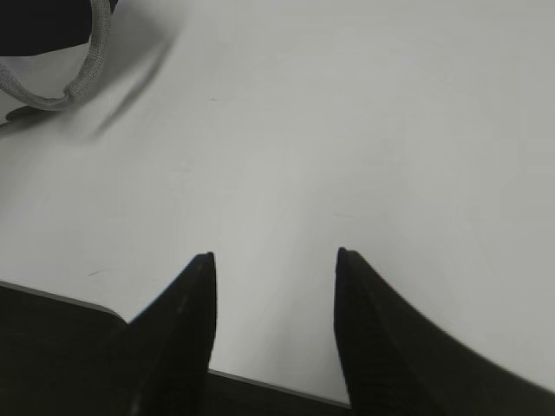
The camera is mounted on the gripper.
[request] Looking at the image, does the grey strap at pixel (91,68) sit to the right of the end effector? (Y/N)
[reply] N
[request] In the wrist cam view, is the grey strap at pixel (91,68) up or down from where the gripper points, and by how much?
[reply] 0.5 inches up
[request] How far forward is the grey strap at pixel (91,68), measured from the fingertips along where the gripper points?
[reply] 12.6 inches
